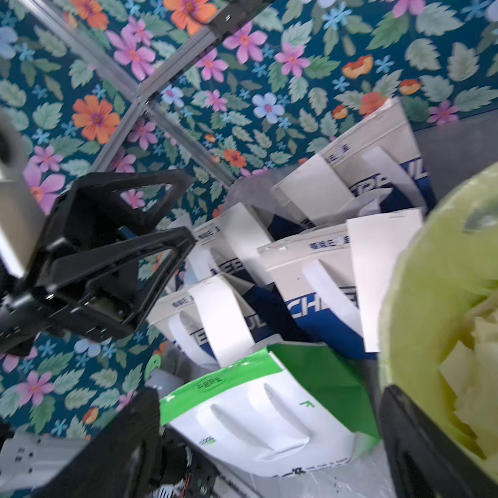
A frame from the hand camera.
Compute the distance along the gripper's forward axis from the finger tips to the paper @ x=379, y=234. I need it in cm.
19.9 centimeters
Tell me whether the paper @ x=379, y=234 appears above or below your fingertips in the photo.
above
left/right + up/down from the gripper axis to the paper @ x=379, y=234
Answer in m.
right: 0.119 meters, then down: 0.033 meters
